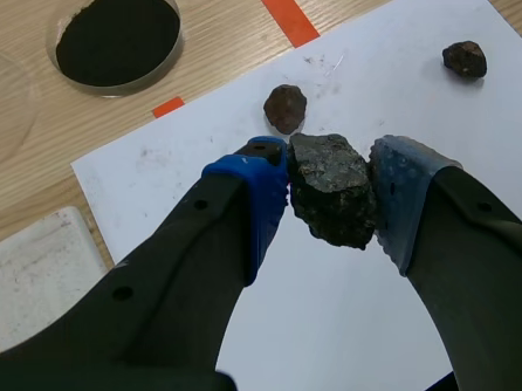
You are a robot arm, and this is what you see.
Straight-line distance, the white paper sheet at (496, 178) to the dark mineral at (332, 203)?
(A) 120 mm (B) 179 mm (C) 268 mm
B
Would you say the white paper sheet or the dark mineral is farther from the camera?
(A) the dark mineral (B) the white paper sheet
B
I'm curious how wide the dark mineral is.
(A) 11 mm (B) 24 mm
B
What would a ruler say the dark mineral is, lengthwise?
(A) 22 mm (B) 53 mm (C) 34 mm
C
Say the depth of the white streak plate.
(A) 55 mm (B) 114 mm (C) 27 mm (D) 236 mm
D
